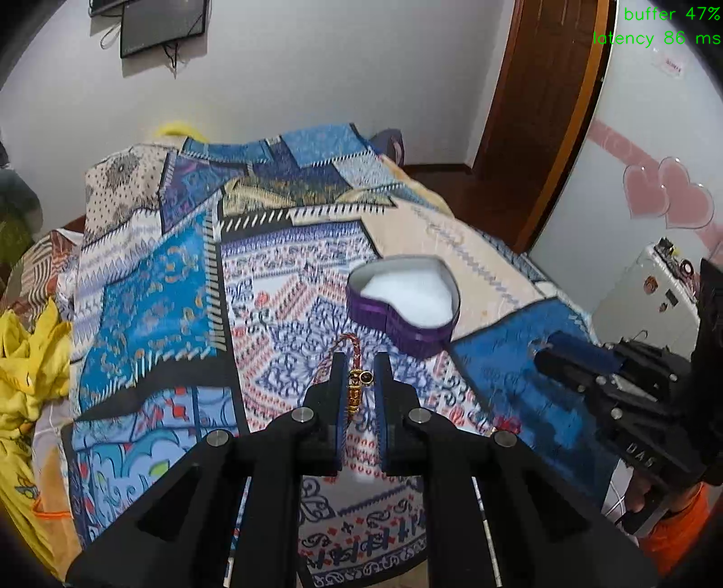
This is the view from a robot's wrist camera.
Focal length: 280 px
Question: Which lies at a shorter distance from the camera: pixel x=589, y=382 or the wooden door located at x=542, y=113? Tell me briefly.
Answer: Closer: pixel x=589, y=382

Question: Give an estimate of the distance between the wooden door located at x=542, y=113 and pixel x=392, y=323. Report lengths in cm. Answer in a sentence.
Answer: That's roughly 190.8 centimetres.

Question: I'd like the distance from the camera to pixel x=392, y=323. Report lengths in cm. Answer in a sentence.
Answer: It's 21.3 centimetres away.

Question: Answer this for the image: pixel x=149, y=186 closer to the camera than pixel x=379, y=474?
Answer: nope

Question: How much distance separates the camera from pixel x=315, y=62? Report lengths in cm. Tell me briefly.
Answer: Around 100.5 centimetres.

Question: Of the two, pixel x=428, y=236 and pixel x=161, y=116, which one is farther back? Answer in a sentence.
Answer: The farther one is pixel x=161, y=116.

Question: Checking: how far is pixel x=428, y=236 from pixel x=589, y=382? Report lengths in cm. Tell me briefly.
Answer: Estimated: 26.1 centimetres.

